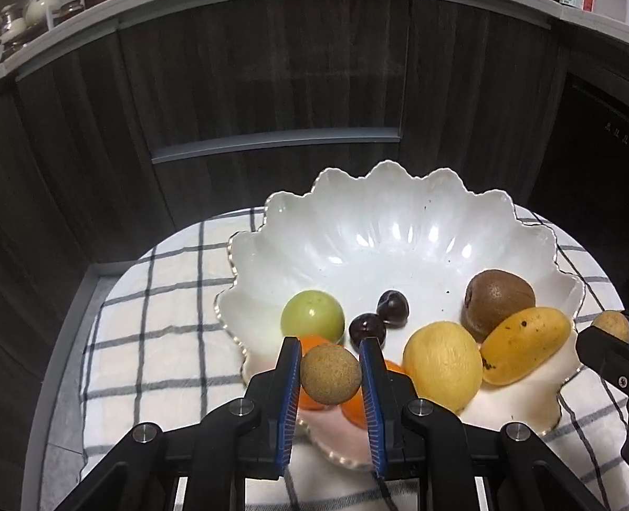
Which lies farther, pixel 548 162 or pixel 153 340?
pixel 548 162

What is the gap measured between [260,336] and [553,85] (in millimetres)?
848

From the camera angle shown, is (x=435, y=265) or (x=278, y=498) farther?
(x=435, y=265)

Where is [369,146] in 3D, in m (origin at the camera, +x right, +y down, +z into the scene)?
(0.123, -0.249, 0.704)

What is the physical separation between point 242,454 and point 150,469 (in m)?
0.02

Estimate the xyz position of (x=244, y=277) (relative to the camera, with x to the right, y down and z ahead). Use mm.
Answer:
(-54, 17, 244)

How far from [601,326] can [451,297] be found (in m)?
0.17

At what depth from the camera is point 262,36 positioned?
521 millimetres

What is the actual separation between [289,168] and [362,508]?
68.7 cm

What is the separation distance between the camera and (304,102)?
62.9 centimetres

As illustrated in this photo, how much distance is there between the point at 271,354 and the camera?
0.708ft

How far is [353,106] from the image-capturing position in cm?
64.0

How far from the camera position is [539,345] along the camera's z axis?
6.86 inches

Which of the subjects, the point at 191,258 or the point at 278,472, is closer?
the point at 278,472

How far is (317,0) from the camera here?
0.47 meters

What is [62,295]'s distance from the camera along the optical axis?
756 mm

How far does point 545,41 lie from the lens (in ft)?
1.57
